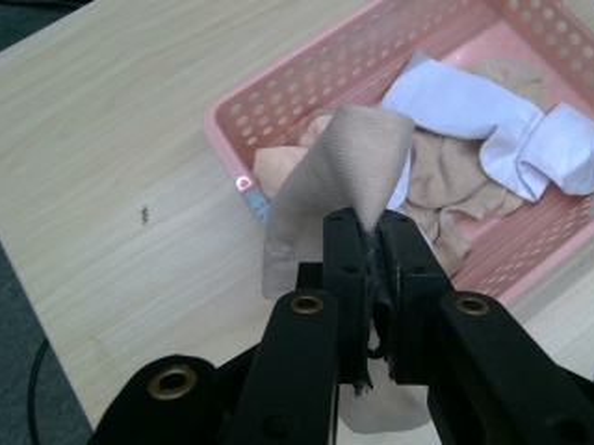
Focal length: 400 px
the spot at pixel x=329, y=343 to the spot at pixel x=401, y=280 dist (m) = 0.024
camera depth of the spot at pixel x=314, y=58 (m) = 0.288
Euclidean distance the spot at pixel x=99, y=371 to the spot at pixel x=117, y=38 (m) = 0.298
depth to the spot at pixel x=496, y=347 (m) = 0.060
